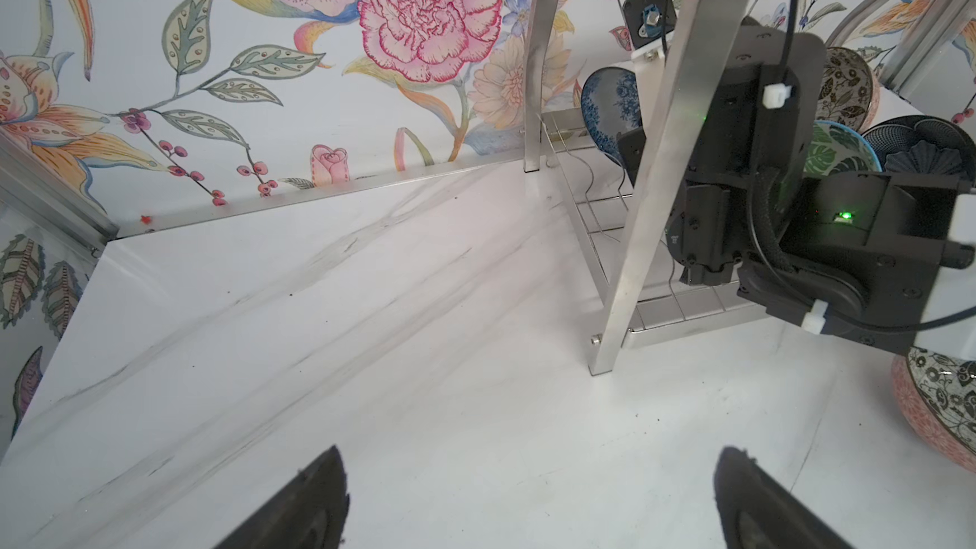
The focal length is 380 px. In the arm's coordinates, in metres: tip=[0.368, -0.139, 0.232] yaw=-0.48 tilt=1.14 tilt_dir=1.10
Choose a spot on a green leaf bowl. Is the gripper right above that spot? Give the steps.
Green leaf bowl: pixel (837, 150)
Spot straight below the gripper: (529, 544)
Gap right in the image: about 0.277 m
Gap up in the image: about 0.260 m
Image right, in the arm's axes = (cos(yaw), sin(yaw)) = (cos(-0.48), sin(-0.48)) = (0.887, -0.462)
Image up, in the arm's axes = (-sin(yaw), cos(yaw)) = (0.462, 0.887)
Move = gap right * image right + gap up * image up = 0.277 * (0.887, -0.462) + 0.260 * (0.462, 0.887) = (0.366, 0.103) m
Goal = tip + move = (0.368, -0.139) + (0.366, 0.103) = (0.734, -0.036) m
Distance to move = sqrt(0.366^2 + 0.103^2) = 0.380 m
Lined up (within 0.02 m)? 0.380 >= 0.02, so no
